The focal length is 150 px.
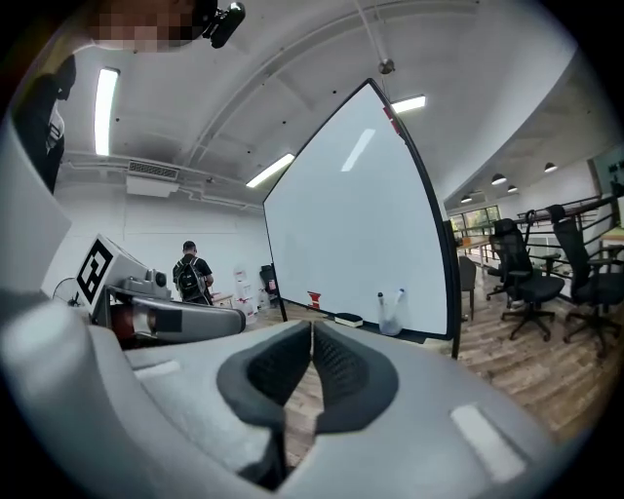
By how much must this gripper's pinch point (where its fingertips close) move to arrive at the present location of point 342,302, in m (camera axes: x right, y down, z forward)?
(0.140, 0.188, 0.518)

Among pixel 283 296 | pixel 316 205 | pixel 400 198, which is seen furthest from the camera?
pixel 283 296

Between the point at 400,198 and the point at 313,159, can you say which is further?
the point at 313,159

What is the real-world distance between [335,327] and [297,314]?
301.8cm

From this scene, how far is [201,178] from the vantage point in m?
2.541

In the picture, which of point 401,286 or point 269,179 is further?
point 269,179

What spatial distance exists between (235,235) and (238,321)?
4290 mm

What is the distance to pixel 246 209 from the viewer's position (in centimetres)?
414.4

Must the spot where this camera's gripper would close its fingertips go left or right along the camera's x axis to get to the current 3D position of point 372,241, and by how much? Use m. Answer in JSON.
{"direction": "right", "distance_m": 0.210}

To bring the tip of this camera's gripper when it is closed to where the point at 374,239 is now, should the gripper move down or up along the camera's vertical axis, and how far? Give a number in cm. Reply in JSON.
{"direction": "up", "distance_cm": 8.4}

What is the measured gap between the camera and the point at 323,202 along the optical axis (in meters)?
0.647

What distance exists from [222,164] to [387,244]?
408.6 cm

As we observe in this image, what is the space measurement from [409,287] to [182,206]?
4.413m

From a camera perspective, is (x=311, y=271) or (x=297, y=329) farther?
(x=311, y=271)

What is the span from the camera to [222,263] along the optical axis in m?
3.387

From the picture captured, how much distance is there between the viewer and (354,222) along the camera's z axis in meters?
0.526

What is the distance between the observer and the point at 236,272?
11.611 ft

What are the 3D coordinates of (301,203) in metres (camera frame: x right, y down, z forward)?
(-0.061, -0.253, 0.793)

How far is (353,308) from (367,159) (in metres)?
0.571

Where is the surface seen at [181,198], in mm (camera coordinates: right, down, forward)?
(-3263, -1257, 2832)

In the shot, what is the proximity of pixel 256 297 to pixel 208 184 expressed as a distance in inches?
123.31

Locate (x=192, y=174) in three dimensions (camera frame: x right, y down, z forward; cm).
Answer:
(-249.5, -153.3, 235.0)

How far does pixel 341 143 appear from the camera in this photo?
507 millimetres

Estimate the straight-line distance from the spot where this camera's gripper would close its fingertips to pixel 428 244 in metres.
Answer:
0.394

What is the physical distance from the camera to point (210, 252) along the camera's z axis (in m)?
3.201

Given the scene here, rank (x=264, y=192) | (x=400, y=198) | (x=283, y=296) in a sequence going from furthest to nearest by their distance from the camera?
1. (x=264, y=192)
2. (x=283, y=296)
3. (x=400, y=198)

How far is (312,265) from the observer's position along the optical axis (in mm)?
781
